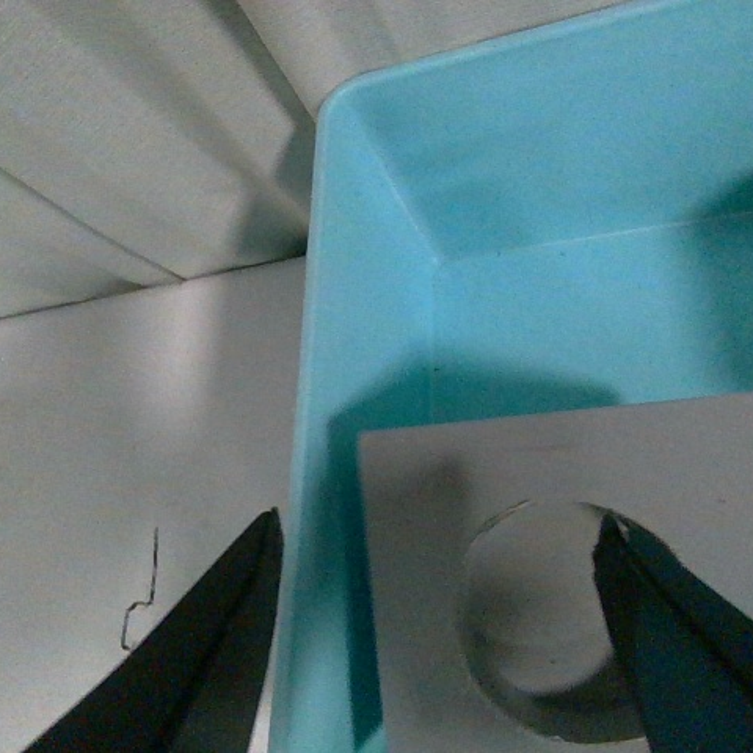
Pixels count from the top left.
Operator: Is the round-recess cube at (683, 488) left or right of the gripper, and by how much? Report lengths in centimetres. Format: JSON Positive means right.
Robot: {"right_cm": 6.2}
Operator: The round-recess cube at (683, 488) — how far ahead of the fingertips along the approach axis? Report lengths in centimetres. Format: JSON
Robot: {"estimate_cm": 3.2}
